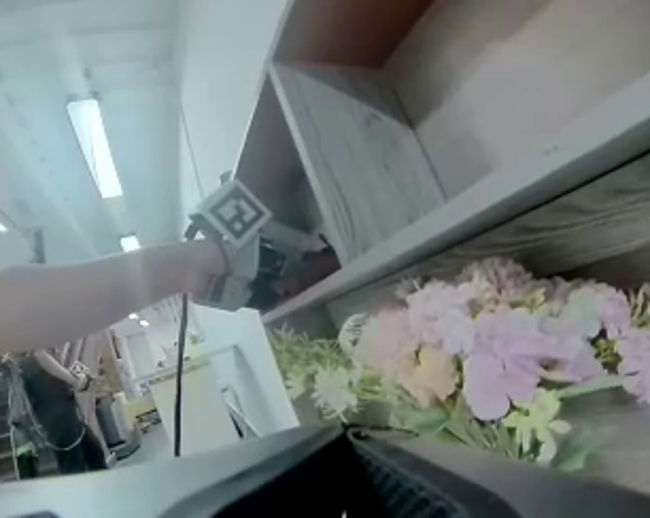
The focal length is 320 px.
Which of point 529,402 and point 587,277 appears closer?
point 529,402

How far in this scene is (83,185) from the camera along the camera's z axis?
2.60m

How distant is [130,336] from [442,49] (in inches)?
150.02

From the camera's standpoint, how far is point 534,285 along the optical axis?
0.19 metres

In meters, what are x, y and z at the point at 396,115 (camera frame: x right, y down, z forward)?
(0.073, -0.151, 0.315)

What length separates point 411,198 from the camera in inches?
11.30

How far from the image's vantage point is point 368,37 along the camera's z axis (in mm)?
277

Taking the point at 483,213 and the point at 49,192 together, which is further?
the point at 49,192

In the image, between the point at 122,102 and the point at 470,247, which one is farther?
the point at 122,102

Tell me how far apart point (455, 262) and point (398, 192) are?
85 mm

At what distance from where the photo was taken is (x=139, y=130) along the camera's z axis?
2349 mm

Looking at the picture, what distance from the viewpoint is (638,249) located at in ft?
0.50

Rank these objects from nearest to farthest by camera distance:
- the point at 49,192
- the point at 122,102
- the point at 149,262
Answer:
the point at 149,262
the point at 122,102
the point at 49,192

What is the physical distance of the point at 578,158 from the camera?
9.0 centimetres

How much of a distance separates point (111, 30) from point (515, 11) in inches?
89.07

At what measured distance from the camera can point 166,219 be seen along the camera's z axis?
3.85 meters

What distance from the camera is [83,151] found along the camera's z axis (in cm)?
190.2

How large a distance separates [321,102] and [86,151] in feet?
7.93

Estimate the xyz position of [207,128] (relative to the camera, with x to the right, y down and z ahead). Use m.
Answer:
(-0.491, -0.539, 1.243)

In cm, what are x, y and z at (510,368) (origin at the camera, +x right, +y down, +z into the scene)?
(9.7, 5.8, 14.8)

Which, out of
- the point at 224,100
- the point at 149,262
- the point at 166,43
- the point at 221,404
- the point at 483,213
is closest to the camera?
the point at 483,213

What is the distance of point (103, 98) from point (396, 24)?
2500mm

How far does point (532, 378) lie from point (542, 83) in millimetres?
208
